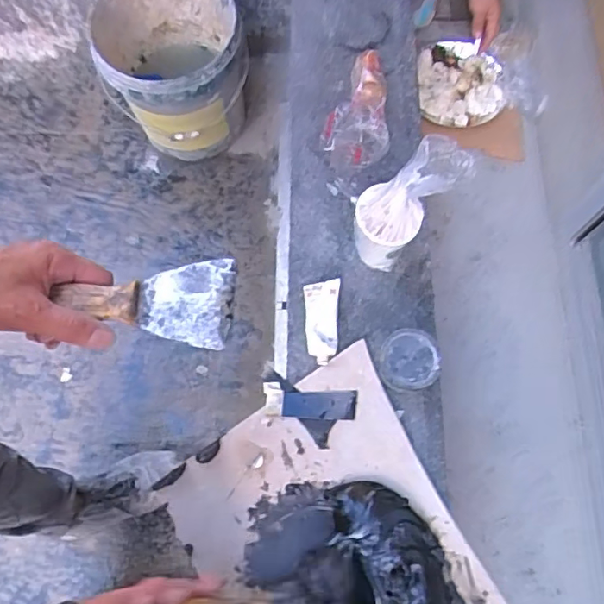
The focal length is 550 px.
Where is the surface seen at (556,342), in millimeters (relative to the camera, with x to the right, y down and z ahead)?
(458, 72, 992)

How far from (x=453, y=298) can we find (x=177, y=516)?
2.187 feet

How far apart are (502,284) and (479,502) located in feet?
1.327

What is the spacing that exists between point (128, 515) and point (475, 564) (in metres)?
0.743

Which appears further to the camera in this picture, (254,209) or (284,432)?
(254,209)

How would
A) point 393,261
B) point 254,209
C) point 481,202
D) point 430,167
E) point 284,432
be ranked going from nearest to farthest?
point 430,167, point 284,432, point 393,261, point 481,202, point 254,209

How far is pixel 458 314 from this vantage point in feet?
3.385

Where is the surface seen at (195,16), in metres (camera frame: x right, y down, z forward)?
(-0.246, -0.659, 1.272)

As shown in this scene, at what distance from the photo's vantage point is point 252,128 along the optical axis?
144.2 centimetres

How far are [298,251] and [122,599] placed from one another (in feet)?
1.339

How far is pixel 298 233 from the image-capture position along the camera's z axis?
69.1cm

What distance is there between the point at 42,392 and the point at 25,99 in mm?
804

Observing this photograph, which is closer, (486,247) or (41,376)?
(486,247)

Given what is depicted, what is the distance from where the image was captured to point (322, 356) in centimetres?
61.8

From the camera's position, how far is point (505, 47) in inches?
46.86

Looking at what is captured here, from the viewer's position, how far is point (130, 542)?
44.08 inches

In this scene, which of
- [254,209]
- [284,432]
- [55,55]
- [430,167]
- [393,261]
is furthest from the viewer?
[55,55]

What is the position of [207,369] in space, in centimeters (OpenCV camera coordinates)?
(-21.0, 15.0, 122.3)

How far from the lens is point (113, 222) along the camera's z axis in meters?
1.331

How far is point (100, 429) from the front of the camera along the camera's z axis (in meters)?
1.191

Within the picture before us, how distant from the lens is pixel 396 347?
571 millimetres

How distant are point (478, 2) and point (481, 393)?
2.532 ft

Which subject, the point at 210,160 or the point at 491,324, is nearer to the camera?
the point at 491,324
